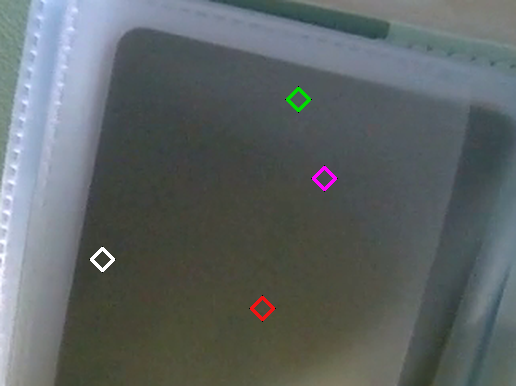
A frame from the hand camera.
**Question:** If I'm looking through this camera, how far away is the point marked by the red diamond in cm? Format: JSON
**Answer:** {"value_cm": 9.6}

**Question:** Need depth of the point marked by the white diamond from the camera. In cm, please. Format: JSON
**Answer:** {"value_cm": 9.2}

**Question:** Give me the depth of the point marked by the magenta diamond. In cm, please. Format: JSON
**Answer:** {"value_cm": 9.3}

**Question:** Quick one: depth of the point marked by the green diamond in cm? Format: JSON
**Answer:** {"value_cm": 9.1}

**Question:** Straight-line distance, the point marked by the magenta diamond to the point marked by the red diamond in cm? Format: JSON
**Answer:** {"value_cm": 2.2}

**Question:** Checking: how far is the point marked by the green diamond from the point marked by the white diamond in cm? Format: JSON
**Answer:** {"value_cm": 3.7}

